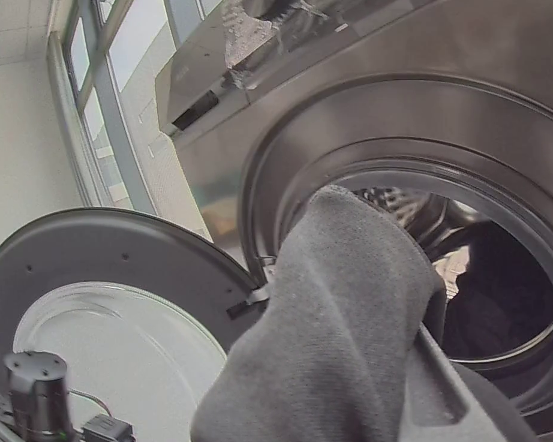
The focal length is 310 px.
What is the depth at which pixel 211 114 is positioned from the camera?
355 millimetres

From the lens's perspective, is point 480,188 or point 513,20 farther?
point 480,188

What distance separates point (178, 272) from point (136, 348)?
0.361 ft

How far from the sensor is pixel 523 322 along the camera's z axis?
0.374 metres

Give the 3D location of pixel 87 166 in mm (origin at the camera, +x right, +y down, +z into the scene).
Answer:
(-2091, -488, 3308)

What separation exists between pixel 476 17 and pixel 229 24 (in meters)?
0.237

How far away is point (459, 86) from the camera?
0.522ft

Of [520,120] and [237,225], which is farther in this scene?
[237,225]

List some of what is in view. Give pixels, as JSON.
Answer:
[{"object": "garment", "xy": [333, 378]}]

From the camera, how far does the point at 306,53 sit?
0.225 meters

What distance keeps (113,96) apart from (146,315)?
2.644 metres

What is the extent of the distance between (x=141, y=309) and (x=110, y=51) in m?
2.788

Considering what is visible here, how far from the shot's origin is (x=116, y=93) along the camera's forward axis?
2.465 meters

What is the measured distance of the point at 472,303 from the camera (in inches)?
17.73

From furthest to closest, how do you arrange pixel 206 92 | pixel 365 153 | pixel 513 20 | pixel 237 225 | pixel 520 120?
pixel 237 225 > pixel 206 92 > pixel 365 153 > pixel 520 120 > pixel 513 20

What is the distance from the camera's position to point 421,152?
207 millimetres

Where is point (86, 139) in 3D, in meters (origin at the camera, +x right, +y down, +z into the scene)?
(-2.169, -0.781, 3.314)

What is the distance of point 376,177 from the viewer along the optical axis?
0.238 m
